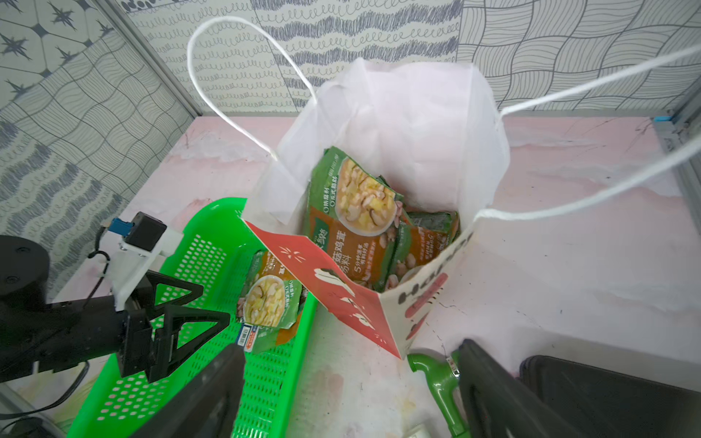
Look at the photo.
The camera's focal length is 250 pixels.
Taking the spot at (470, 349) as the reference, how far behind it is the spot at (432, 208) in depth?
The spot at (432, 208) is farther by 297 mm.
Which sits closer to the camera, the spot at (444, 42) or the spot at (92, 137), in this frame?
The spot at (444, 42) is closer.
The spot at (217, 319) and the spot at (282, 181): which of them is farther from the lens?
Farther: the spot at (217, 319)
Between the spot at (217, 319) and the spot at (92, 137), how far is it?
That's roughly 639 mm.
what is distance of the spot at (240, 381) to the camera
Approximately 94 mm.
Checking: how far is the spot at (282, 181) from the spot at (470, 349)?
About 176 mm.
Distance between the spot at (432, 208) and the spot at (240, 381) please
It comes to 344 mm.
